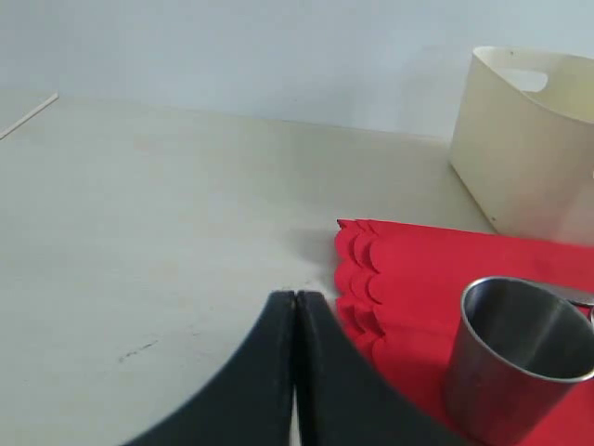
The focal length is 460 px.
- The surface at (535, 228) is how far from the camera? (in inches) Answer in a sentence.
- Seen from the camera, the surface at (535, 228) lies at a depth of 17.7 in.
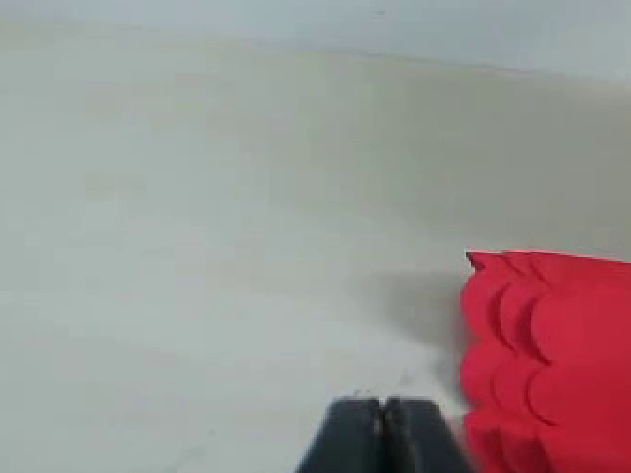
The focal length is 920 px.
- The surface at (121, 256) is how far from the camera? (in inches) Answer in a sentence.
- Seen from the camera, the surface at (121, 256) lies at a depth of 17.9 in.
